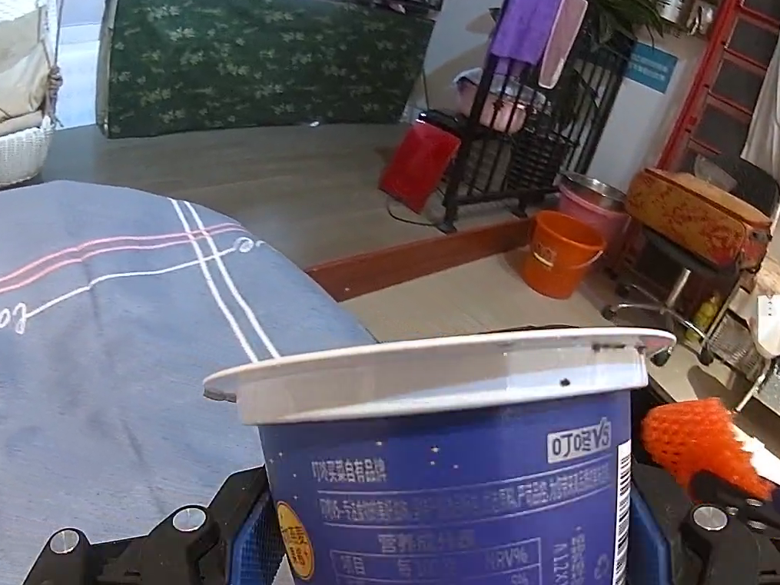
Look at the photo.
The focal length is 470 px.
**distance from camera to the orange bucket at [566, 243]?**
about 1.64 m

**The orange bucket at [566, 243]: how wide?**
about 0.23 m

